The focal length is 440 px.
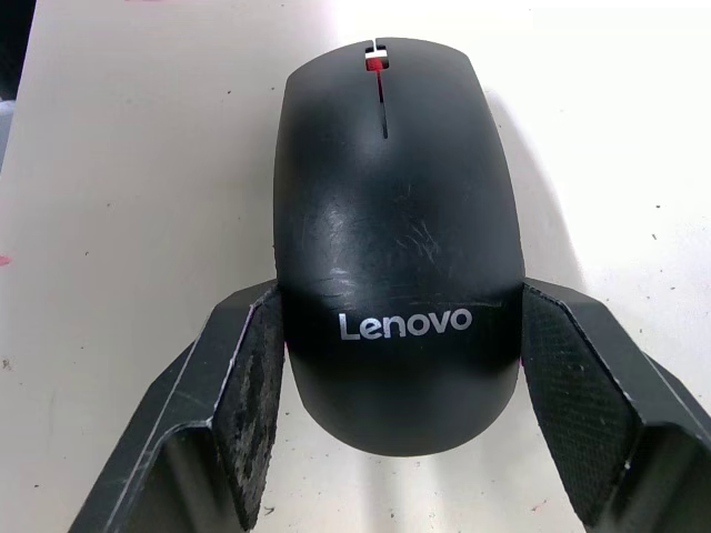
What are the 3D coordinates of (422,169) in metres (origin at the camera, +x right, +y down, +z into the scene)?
(0.014, -0.020, 0.090)

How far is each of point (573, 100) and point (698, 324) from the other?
0.075 meters

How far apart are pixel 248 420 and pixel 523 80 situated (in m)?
0.133

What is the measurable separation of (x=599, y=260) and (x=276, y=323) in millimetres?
93

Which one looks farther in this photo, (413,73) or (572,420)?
(413,73)

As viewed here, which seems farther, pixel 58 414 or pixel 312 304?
pixel 58 414

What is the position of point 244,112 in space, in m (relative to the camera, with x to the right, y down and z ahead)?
(-0.036, -0.050, 0.144)

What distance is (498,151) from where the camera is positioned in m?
0.105

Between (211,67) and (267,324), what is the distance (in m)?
0.111

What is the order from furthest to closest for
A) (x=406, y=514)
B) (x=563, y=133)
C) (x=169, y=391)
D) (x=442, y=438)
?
(x=563, y=133) > (x=406, y=514) > (x=442, y=438) > (x=169, y=391)

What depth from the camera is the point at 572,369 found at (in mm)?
68

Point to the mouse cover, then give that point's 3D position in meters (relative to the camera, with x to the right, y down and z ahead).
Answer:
(398, 243), at (0.009, -0.004, 0.086)

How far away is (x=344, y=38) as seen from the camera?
15.1cm

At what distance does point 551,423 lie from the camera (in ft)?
0.254

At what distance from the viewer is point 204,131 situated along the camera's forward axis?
0.143 metres

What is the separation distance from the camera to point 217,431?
0.055 metres

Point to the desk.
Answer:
[133,189]

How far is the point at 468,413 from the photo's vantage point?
0.281ft

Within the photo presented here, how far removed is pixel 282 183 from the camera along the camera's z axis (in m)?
0.101
